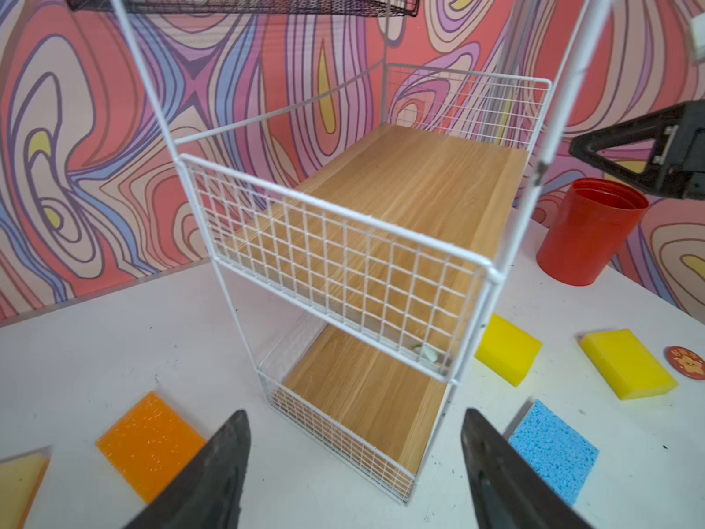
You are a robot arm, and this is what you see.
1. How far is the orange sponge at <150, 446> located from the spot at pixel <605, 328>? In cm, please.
Approx. 66.4 cm
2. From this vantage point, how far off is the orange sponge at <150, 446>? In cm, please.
Approx. 33.9 cm
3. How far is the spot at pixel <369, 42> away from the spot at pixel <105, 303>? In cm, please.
Approx. 64.2 cm
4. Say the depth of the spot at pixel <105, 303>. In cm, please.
Approx. 51.0 cm
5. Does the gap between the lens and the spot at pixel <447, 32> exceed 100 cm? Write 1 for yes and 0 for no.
0
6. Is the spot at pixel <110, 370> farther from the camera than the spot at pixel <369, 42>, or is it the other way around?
The spot at pixel <369, 42>
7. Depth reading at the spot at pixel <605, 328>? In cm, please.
Approx. 48.2 cm
